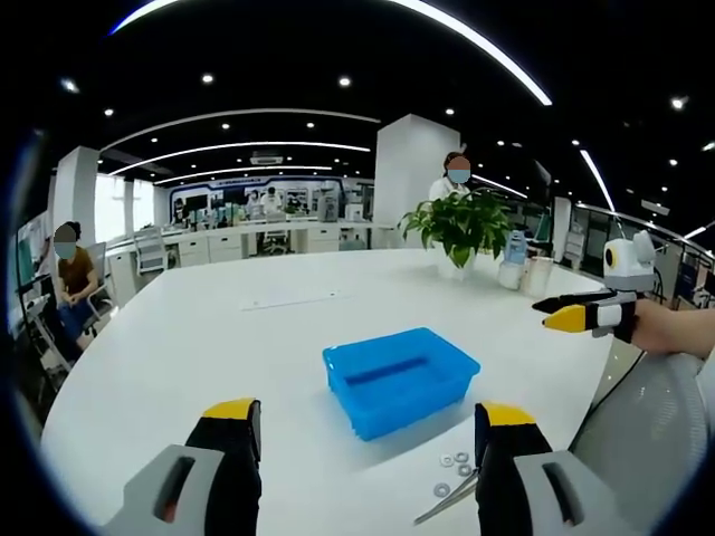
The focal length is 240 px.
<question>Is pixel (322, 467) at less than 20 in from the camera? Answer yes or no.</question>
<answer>yes</answer>
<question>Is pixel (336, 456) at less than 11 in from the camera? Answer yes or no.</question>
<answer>yes</answer>
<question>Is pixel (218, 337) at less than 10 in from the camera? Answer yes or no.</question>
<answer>no</answer>
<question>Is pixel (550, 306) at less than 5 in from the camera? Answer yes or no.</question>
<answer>no</answer>
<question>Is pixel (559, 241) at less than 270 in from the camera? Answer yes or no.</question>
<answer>yes</answer>
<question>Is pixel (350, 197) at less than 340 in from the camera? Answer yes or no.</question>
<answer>yes</answer>
